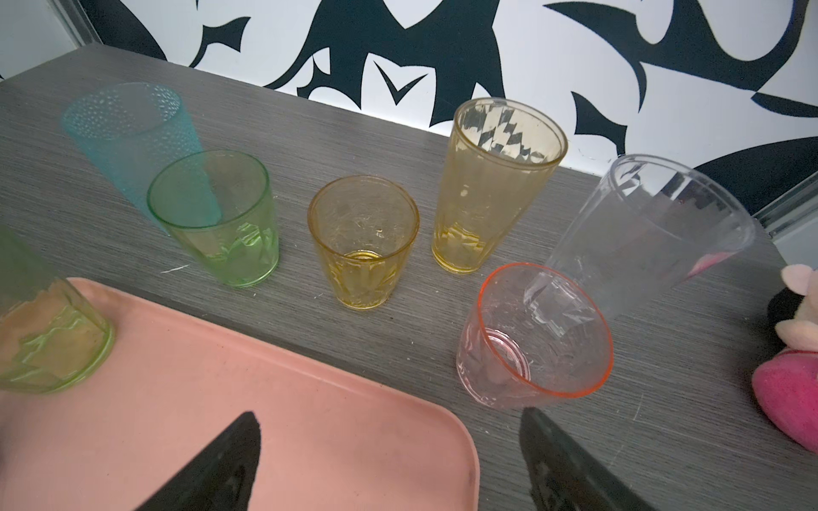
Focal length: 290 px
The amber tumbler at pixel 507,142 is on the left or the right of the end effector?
right

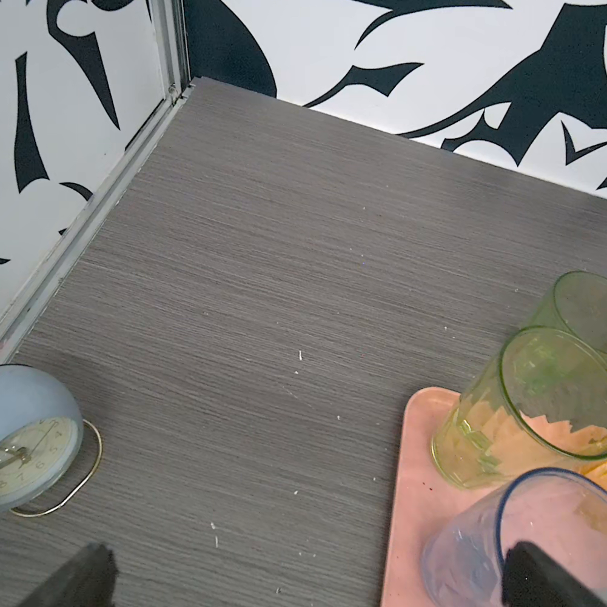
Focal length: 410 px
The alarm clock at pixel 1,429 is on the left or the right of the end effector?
left

